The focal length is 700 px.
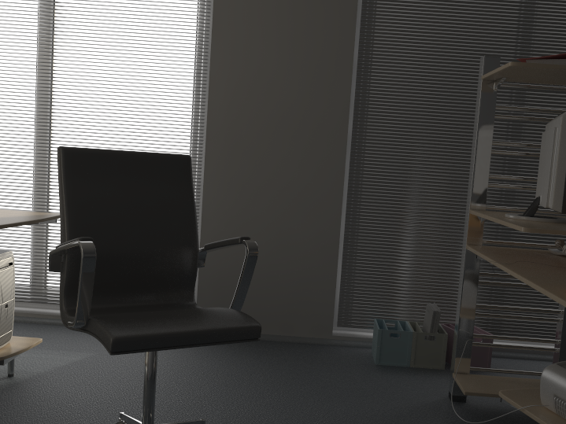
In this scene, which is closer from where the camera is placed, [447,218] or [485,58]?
[485,58]

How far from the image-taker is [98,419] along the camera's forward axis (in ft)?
8.89

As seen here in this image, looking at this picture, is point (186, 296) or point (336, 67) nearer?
point (186, 296)

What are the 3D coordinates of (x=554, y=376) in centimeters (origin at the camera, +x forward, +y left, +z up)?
(225, -89, -54)

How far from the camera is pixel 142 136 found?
13.3ft

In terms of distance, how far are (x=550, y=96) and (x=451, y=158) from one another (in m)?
0.65

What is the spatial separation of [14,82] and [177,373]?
6.77 ft

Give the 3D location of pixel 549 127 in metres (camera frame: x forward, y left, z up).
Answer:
(2.77, -1.06, 0.34)

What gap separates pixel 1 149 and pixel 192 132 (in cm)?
118

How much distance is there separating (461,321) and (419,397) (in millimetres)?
411

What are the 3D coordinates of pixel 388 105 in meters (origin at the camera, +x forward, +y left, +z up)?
(3.99, -0.60, 0.61)

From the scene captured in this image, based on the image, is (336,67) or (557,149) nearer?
(557,149)

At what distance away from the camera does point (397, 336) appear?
12.6ft

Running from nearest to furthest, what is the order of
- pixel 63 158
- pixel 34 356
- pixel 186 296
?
1. pixel 63 158
2. pixel 186 296
3. pixel 34 356

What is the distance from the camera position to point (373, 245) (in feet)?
13.3

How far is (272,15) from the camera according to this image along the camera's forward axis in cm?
392

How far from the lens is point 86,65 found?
4039 mm

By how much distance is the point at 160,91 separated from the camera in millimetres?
4038

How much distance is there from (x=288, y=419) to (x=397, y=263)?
1493mm

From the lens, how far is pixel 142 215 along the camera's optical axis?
8.19 ft

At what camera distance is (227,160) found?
13.1ft

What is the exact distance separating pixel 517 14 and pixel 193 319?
278 centimetres

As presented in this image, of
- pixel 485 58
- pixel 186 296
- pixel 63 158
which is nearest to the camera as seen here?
pixel 63 158
